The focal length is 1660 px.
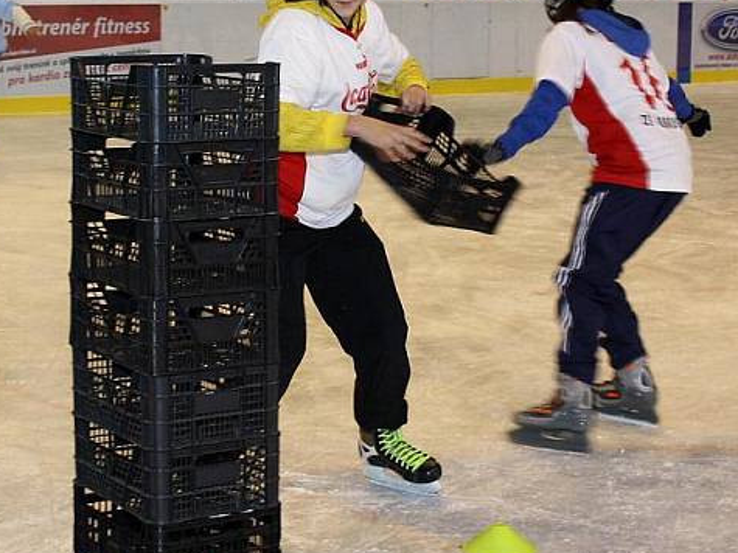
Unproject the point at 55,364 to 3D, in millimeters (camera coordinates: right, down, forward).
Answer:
(-1160, 326, 6192)

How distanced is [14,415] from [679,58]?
1591cm

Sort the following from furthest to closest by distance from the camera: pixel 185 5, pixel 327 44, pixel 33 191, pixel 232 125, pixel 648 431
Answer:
pixel 185 5
pixel 33 191
pixel 648 431
pixel 327 44
pixel 232 125

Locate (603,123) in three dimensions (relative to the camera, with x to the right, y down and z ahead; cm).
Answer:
(73, -48, 515)

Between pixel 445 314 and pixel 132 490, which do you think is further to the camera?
pixel 445 314

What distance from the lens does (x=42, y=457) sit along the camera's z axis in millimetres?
4972

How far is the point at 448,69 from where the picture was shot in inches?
721

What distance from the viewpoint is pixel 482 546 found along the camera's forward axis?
4.06 m

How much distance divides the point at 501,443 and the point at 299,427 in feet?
2.14

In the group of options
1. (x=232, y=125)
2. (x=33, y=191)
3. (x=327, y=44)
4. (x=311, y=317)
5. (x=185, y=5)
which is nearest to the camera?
(x=232, y=125)

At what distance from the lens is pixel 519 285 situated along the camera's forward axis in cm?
773

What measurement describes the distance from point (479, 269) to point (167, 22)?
29.5 feet

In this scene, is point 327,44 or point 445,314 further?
point 445,314

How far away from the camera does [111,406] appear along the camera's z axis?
3065 mm

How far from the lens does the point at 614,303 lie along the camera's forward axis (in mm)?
5345

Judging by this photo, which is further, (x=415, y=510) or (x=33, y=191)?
(x=33, y=191)

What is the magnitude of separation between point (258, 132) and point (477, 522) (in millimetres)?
1691

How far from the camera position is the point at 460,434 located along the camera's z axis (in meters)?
5.24

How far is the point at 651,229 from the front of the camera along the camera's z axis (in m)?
5.26

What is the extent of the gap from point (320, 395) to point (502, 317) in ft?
4.94

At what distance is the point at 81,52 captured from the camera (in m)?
16.0

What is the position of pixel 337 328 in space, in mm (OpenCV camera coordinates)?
(-86, 144, 4590)

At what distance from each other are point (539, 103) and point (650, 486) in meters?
1.19
